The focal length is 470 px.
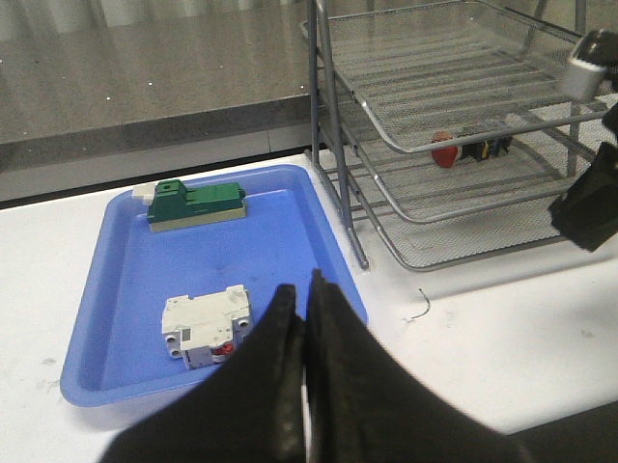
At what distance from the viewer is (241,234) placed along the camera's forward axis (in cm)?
57.7

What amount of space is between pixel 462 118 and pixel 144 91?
0.527 meters

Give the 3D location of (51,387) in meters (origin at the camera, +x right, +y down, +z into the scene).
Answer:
(-0.227, 0.156, 0.419)

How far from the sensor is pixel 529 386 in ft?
1.251

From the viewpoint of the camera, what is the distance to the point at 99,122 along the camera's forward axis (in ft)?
2.194

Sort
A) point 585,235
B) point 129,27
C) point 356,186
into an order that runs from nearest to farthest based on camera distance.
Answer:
point 585,235 < point 356,186 < point 129,27

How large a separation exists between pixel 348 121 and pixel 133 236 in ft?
0.987

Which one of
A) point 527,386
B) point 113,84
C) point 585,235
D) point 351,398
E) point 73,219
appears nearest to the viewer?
point 351,398

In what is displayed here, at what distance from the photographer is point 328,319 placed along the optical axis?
3.78 inches

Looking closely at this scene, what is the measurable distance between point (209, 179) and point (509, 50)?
0.413 m

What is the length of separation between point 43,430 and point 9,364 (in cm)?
9.6

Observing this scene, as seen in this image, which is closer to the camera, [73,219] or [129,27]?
[73,219]

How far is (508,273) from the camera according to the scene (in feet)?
1.606

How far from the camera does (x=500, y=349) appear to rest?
1.354 ft

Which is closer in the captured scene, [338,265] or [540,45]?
[338,265]

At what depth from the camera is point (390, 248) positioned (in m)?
0.452

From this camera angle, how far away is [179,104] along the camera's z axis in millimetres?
704

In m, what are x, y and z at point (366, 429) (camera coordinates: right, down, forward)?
(0.007, 0.029, 0.062)

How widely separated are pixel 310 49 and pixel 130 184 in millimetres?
345

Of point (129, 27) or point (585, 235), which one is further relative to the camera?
point (129, 27)

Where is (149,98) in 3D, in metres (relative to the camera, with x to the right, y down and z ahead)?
(-0.247, -0.172, 0.733)

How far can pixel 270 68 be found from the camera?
31.89 inches

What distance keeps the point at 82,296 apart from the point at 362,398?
1.527ft
